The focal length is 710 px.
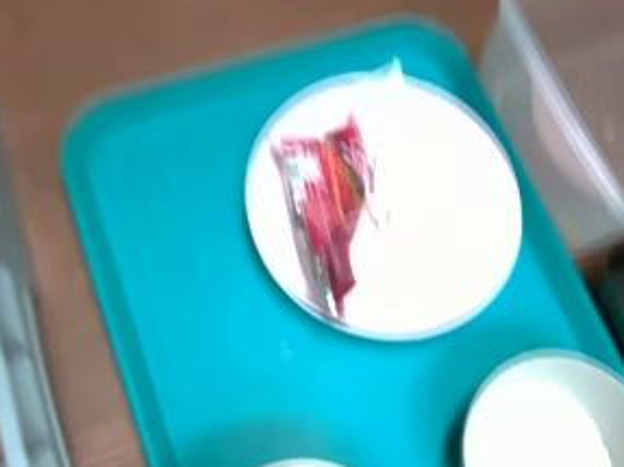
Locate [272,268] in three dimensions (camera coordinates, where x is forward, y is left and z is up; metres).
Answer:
(0.446, 0.025, -0.022)

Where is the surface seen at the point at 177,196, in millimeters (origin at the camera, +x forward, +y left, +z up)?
(478, 91, 24)

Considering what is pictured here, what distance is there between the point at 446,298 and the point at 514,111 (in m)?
0.137

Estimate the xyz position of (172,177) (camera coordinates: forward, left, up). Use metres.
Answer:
(0.483, 0.094, 0.038)

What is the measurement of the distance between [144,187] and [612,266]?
32.5 cm

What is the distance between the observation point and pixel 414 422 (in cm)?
44.0

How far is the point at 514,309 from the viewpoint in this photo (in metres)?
0.475

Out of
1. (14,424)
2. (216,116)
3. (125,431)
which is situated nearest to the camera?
(14,424)

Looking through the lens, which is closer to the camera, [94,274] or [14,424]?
[14,424]

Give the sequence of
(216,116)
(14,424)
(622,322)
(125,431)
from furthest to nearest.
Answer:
(216,116), (622,322), (125,431), (14,424)

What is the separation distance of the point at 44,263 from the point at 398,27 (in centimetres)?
30.2

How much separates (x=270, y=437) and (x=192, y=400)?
53 millimetres

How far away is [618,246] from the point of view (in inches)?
19.27

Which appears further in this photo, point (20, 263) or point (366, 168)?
point (366, 168)

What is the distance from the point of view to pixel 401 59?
53.2cm

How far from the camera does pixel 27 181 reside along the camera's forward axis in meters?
0.475

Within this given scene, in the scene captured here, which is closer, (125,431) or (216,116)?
(125,431)

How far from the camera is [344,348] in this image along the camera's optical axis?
45.3cm

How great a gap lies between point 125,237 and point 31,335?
3.61 inches

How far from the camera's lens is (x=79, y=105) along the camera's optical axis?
49.9 centimetres

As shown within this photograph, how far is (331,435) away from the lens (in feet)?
1.419

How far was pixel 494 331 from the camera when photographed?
0.468 m

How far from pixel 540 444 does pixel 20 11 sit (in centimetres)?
46.9
